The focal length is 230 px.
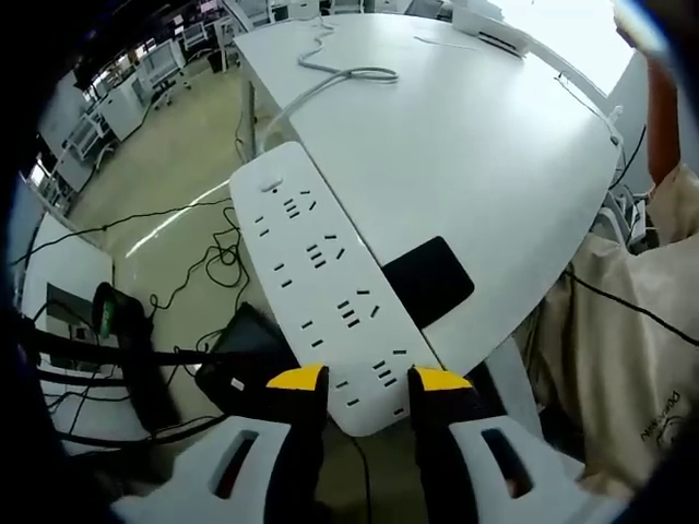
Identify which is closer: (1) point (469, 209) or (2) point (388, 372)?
(2) point (388, 372)

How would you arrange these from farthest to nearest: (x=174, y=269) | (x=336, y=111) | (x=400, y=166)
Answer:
(x=174, y=269), (x=336, y=111), (x=400, y=166)

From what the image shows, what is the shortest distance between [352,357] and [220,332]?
0.94 m

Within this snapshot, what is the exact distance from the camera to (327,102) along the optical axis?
0.732ft

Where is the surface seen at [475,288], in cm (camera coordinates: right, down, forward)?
(8.2, 1.9, 15.5)

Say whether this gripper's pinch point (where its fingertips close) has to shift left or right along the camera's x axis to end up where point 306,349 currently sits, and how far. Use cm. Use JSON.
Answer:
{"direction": "left", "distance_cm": 3.2}

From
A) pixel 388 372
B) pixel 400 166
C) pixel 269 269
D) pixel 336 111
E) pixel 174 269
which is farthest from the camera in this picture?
pixel 174 269

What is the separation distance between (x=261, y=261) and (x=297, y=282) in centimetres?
3.1

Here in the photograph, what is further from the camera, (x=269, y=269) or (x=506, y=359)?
(x=506, y=359)

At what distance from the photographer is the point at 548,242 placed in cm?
17.6

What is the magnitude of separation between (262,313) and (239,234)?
0.39 m

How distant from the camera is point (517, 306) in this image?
15.3 centimetres

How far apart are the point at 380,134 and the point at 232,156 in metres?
1.34

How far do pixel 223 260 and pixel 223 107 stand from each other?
5.023 ft

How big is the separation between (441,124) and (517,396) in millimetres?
345

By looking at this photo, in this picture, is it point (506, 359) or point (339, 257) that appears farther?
point (506, 359)

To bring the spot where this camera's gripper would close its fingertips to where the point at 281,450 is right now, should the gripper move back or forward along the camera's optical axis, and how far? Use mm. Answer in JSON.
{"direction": "back", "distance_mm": 79}

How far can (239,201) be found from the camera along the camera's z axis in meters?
0.16

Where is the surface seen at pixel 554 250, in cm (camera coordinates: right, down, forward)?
(19.2, -1.2, 17.4)

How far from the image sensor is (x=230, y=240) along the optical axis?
3.071 ft

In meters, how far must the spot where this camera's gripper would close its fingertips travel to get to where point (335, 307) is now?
0.03

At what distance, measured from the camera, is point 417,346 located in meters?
0.13

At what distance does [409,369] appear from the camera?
122mm

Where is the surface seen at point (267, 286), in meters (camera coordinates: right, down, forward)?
(-0.063, 0.016, 0.139)

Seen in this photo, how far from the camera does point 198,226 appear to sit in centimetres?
95.3

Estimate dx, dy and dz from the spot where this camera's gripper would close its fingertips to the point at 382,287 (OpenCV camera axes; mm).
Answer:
(13, -35, 14)

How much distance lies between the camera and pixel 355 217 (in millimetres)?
169
